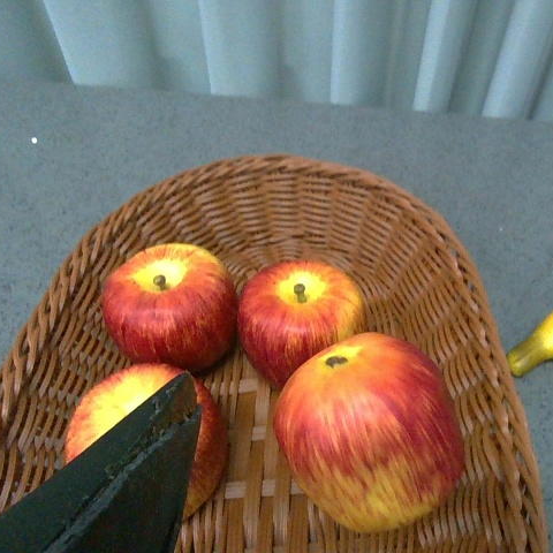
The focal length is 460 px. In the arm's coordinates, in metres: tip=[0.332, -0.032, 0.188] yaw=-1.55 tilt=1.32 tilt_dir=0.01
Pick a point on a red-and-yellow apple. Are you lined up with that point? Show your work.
Red-and-yellow apple: at (369, 434)
Going straight down, the gripper lands at: (351, 504)
Gap right in the image ≈ 0.004 m
Gap up in the image ≈ 0.015 m
Image right, in the arm's axes = (cos(yaw), sin(yaw)) = (cos(-1.55), sin(-1.55)) = (0.021, -1.000)
Image up, in the arm's axes = (-sin(yaw), cos(yaw)) = (1.000, 0.021)
Move = gap right × image right + gap up × image up = 0.004 × (0.021, -1.000) + 0.015 × (1.000, 0.021) = (0.015, -0.004) m
Goal = tip + move = (0.332, -0.032) + (0.015, -0.004) = (0.347, -0.036) m
Length of the move = √(0.015² + (-0.004)²) = 0.016 m
Lined up (within 0.02 m)? 0.016 < 0.02, so yes
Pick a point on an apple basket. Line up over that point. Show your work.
Apple basket: at (259, 210)
Going straight down, the gripper lands at: (351, 504)
Gap right in the image ≈ -0.061 m
Gap up in the image ≈ 0.223 m
Image right, in the arm's axes = (cos(yaw), sin(yaw)) = (cos(-1.55), sin(-1.55)) = (0.021, -1.000)
Image up, in the arm's axes = (-sin(yaw), cos(yaw)) = (1.000, 0.021)
Move = gap right × image right + gap up × image up = -0.061 × (0.021, -1.000) + 0.223 × (1.000, 0.021) = (0.222, 0.066) m
Goal = tip + move = (0.332, -0.032) + (0.222, 0.066) = (0.554, 0.034) m
Length of the move = √(0.222² + 0.066²) = 0.232 m
Lined up to begin with (within 0.02 m)? 0.232 ≥ 0.02, so no
